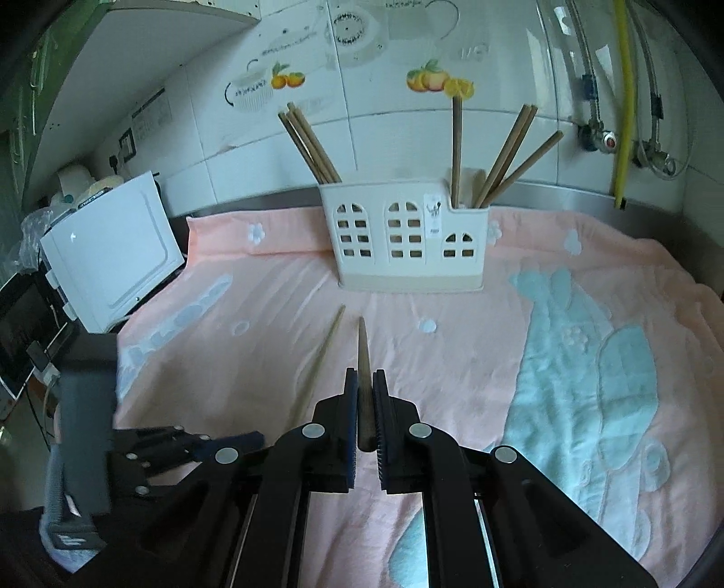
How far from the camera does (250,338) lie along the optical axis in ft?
1.041

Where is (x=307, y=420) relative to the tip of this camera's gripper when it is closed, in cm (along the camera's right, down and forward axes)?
(-4.6, 5.9, 8.9)

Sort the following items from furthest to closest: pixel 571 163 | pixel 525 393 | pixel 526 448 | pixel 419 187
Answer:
1. pixel 571 163
2. pixel 419 187
3. pixel 525 393
4. pixel 526 448

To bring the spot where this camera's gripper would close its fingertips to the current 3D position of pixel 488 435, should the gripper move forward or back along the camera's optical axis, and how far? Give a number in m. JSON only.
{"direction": "forward", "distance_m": 0.052}

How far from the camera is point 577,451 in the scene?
0.143 metres

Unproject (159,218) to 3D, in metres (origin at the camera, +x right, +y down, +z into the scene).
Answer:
(-0.442, -0.196, 0.471)

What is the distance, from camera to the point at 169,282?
511mm

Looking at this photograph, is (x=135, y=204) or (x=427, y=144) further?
(x=135, y=204)

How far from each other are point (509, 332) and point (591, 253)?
9.70 inches

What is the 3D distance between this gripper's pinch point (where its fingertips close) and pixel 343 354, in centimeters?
15.0

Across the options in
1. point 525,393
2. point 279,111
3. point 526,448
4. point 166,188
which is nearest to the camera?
point 526,448

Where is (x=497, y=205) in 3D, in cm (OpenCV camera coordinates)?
(20.5, -15.4, 36.4)

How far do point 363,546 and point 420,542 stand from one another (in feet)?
0.120

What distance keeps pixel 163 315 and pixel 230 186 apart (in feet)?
0.962

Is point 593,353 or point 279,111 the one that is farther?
point 279,111

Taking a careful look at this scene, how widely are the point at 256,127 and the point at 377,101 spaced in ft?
0.742

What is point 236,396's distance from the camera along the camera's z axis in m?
0.248

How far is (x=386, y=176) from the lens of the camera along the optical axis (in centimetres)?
41.6

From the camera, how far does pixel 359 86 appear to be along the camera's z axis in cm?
32.9

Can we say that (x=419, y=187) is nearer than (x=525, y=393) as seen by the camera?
No

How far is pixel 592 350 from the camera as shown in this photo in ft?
0.710

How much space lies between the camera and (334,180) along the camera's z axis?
285 mm

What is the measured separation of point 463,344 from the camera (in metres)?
0.263

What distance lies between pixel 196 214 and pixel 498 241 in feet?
2.082

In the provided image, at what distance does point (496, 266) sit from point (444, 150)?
19.3 cm

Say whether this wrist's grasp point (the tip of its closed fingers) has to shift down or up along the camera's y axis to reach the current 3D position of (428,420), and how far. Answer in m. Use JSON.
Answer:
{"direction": "down", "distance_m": 0.053}

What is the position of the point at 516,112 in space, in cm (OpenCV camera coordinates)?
(22.8, -28.7, 28.7)
